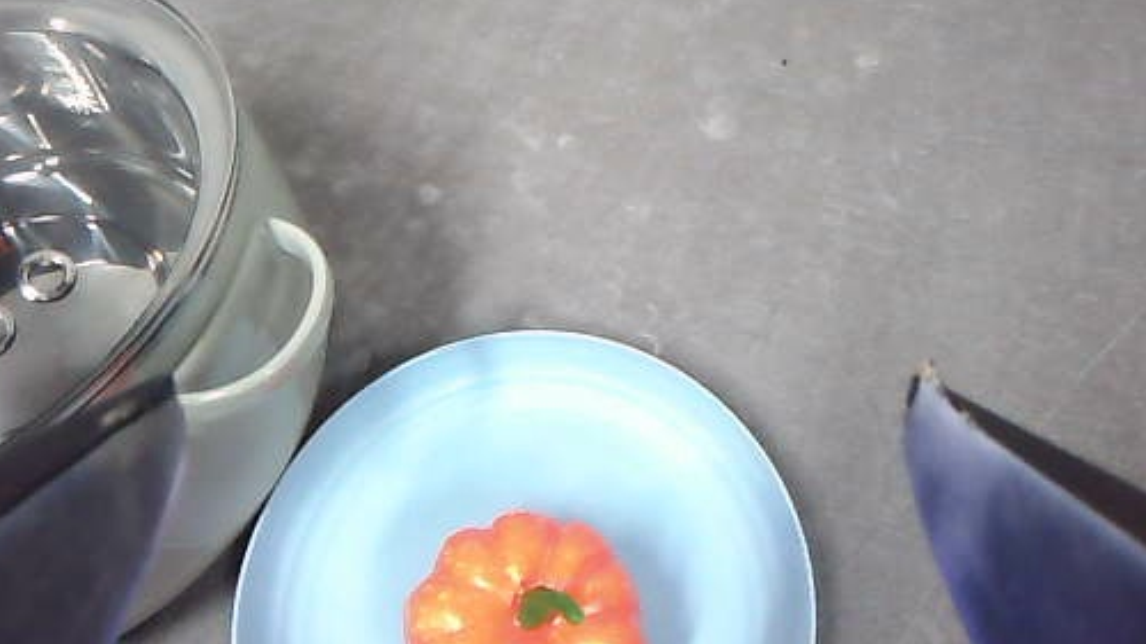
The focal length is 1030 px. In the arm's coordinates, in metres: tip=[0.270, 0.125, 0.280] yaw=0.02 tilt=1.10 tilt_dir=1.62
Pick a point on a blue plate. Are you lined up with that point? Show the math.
Blue plate: pixel (567, 425)
Going straight down, the gripper lands: below the picture
Gap right in the picture ~ -0.002 m
Gap up in the picture ~ 0.137 m
Picture right, in the arm's axes = (cos(yaw), sin(yaw)) = (cos(0.02), sin(0.02)) = (1.000, 0.020)
Picture up, in the arm's axes = (-sin(yaw), cos(yaw)) = (-0.020, 1.000)
Move = gap right * picture right + gap up * picture up = -0.002 * (1.000, 0.020) + 0.137 * (-0.020, 1.000) = (-0.005, 0.137) m
New position = tip + move = (0.270, 0.125) + (-0.005, 0.137) = (0.265, 0.262) m
Length of the move = sqrt((-0.005)**2 + 0.137**2) = 0.137 m
Lined up (within 0.02 m)? 0.137 >= 0.02, so no
